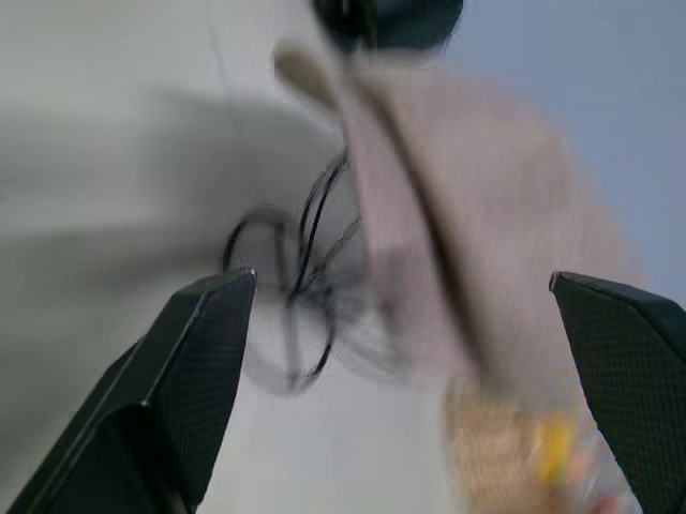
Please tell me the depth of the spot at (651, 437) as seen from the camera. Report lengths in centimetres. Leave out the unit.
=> 7.0
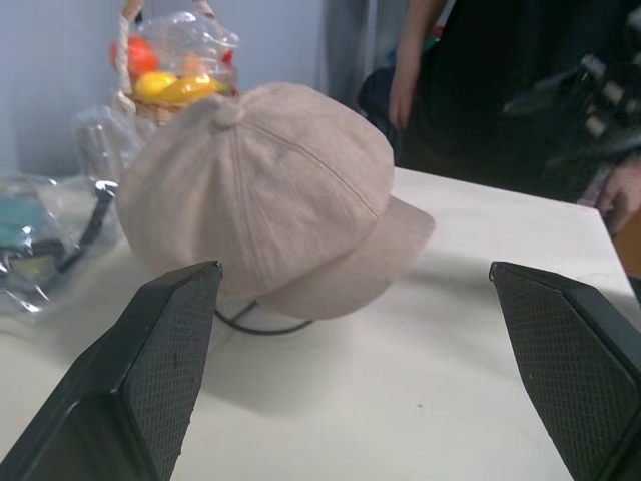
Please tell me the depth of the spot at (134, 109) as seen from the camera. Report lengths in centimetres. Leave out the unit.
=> 62.0
